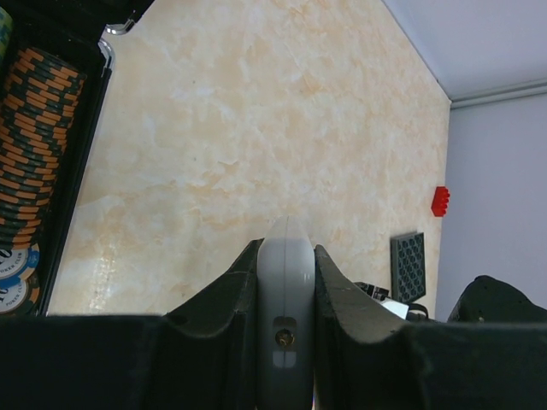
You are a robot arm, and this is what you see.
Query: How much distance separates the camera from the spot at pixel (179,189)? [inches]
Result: Roughly 13.3 inches
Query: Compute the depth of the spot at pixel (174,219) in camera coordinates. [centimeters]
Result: Roughly 33.5 centimeters
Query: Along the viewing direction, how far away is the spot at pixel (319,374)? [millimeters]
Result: Roughly 99 millimeters
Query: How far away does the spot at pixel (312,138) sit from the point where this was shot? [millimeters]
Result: Roughly 487 millimeters
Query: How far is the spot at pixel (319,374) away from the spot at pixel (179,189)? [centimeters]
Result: Roughly 26.5 centimeters
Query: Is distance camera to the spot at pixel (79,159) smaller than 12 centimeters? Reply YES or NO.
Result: NO
